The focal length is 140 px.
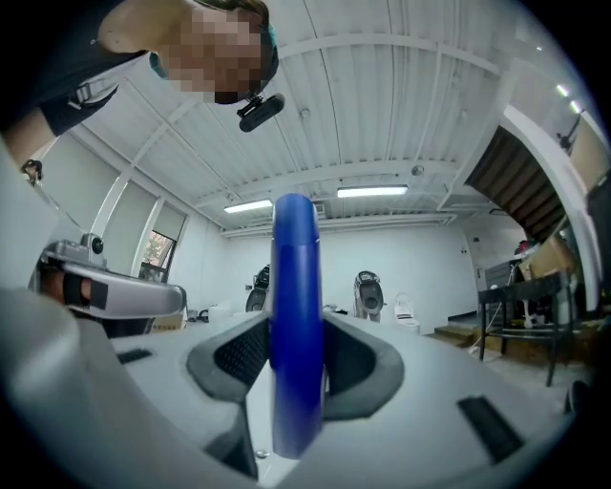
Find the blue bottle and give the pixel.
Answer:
[293,325]

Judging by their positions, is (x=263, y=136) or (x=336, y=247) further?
(x=336, y=247)

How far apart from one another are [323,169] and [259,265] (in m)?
2.73

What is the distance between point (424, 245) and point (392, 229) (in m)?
0.82

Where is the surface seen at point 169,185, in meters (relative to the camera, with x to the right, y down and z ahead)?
(-2.743, -1.266, 2.343)

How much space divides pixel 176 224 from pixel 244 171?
7.240 ft

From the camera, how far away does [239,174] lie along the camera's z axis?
2336 millimetres

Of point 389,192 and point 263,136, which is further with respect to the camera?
point 389,192

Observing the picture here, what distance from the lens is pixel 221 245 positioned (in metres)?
3.99

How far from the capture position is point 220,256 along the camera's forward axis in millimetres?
3926

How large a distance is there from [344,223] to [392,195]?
3.813 ft

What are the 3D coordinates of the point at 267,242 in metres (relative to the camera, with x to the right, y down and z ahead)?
(-0.821, -0.077, 3.854)

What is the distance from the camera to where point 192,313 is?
2838 millimetres

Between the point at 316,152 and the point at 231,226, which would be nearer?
the point at 316,152

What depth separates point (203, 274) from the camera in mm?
3369

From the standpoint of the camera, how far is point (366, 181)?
90.65 inches

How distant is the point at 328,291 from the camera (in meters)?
2.98

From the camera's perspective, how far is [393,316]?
2409 mm
